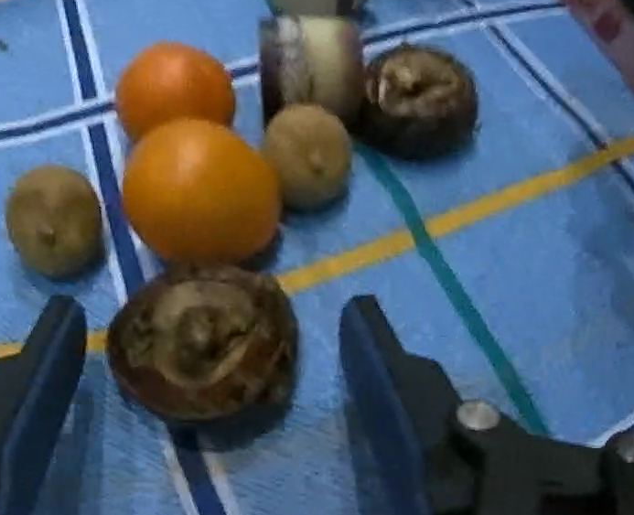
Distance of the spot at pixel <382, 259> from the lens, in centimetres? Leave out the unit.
15.0

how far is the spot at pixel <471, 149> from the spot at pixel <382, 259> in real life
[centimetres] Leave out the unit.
5.1

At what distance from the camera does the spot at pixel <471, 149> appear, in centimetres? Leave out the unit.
17.1

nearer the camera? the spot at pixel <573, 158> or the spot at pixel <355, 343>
spot at pixel <355, 343>

